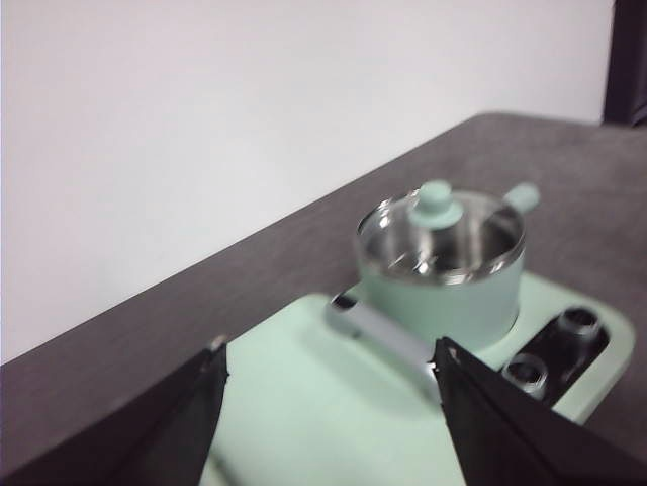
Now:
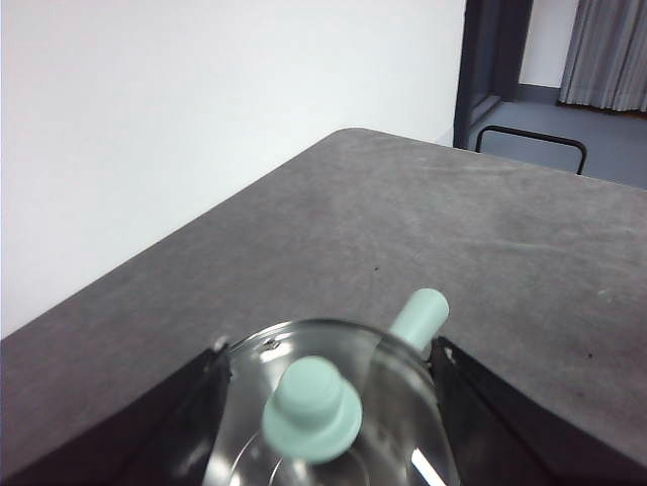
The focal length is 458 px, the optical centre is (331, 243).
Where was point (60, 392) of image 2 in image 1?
[278, 262]
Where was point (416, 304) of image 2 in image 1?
[513, 192]
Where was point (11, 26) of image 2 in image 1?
[265, 37]
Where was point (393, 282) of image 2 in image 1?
hidden
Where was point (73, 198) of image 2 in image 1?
[287, 151]
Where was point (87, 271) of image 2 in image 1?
[290, 203]
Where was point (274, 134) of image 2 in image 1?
[422, 115]
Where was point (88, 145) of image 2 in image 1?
[298, 115]
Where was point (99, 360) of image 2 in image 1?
[300, 249]
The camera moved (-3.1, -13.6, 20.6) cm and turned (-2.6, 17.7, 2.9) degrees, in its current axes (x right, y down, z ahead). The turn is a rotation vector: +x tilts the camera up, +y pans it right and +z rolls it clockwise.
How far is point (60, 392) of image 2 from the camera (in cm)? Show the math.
In image 1: (278, 262)
Lens distortion: small
With the camera's turn undone = (278, 262) rotated by (2.6, -17.7, -2.9) degrees = (125, 249)
Disparity in y = 249 - 392 = -143 px
Pixels from centre = 249 - 243 = 6 px
Depth = (focal length · move down - pixels from centre · move ahead) / disparity = (458 · (-13.6) - 6 · 20.6) / (-143) = (-6228.8 - 123.6) / (-143) = -6352.4 / (-143) = 44.4 cm
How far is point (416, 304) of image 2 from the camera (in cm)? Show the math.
In image 1: (513, 192)
Lens distortion: small
With the camera's turn undone = (513, 192) rotated by (2.6, -17.7, -2.9) degrees = (360, 170)
Disparity in y = 170 - 304 = -134 px
Pixels from centre = 170 - 243 = -73 px
Depth = (focal length · move down - pixels from centre · move ahead) / disparity = (458 · (-13.6) - (-73) · 20.6) / (-134) = (-6228.8 - (-1503.8)) / (-134) = -4725 / (-134) = 35.3 cm
